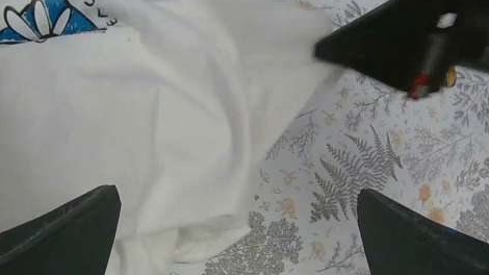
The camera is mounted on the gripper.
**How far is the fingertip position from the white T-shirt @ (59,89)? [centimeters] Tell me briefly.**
I estimate 17.7 centimeters.

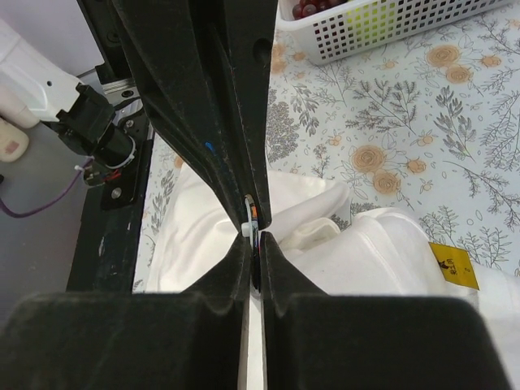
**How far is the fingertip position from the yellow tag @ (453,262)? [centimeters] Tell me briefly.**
I estimate 18.6 centimeters.

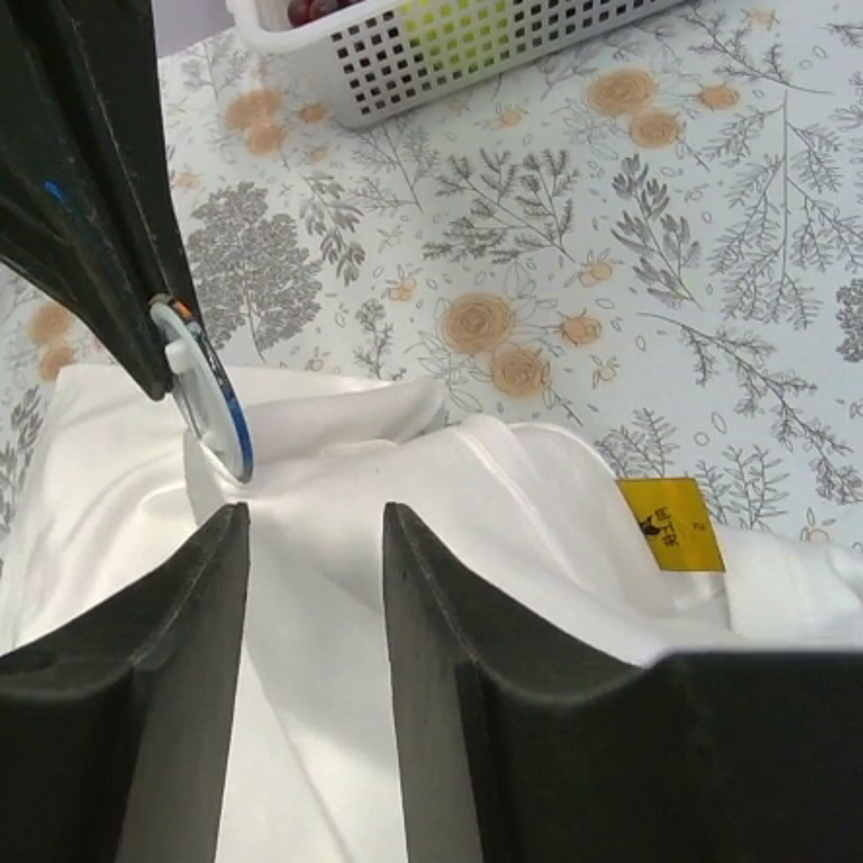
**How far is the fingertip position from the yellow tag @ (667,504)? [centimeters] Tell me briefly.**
I estimate 18.0 centimeters.

